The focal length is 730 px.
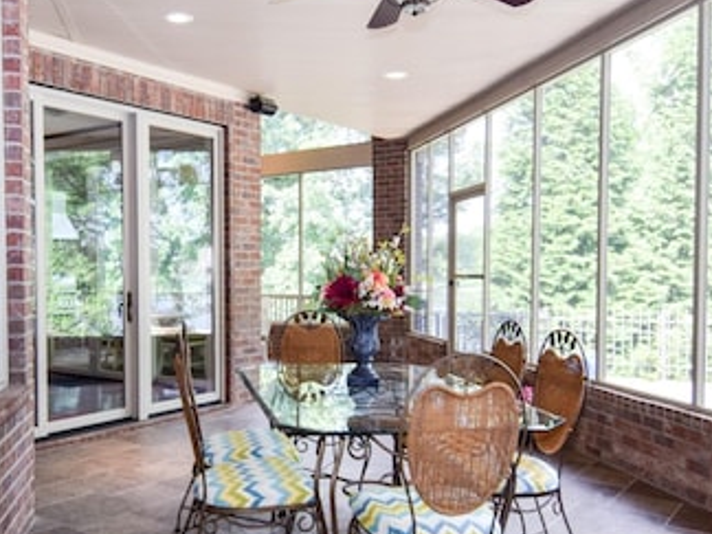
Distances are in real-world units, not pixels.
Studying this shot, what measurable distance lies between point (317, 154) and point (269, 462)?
6.91 meters

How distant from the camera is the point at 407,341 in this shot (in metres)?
8.47

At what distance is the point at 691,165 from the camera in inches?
167

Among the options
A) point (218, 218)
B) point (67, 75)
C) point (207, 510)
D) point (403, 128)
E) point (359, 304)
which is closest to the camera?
point (207, 510)

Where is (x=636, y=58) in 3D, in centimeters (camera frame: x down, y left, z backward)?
(-127, -168, -480)

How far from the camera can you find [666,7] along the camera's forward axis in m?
4.33

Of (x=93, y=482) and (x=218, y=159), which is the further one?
(x=218, y=159)

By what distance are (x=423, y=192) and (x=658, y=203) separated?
4.09 metres

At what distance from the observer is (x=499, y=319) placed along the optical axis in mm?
6511

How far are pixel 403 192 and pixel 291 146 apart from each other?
4.30 meters

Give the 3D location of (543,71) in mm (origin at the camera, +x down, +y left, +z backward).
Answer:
(-1413, -1334, -5614)

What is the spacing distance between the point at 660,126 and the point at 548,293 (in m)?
1.56

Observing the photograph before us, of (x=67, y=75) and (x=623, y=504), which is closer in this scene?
(x=623, y=504)

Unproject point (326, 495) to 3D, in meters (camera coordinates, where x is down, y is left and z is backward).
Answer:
(1.21, 0.17, -3.85)

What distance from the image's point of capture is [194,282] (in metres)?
6.12

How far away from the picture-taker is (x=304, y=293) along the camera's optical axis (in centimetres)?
995

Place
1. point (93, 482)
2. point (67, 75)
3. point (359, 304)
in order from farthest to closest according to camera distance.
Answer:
point (67, 75) > point (93, 482) > point (359, 304)

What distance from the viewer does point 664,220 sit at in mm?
4449

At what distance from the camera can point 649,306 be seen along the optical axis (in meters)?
4.62

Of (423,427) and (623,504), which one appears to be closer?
(423,427)

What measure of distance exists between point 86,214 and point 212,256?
1.27 m

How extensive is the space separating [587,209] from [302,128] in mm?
7819

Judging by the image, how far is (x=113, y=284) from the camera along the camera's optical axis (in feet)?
18.0
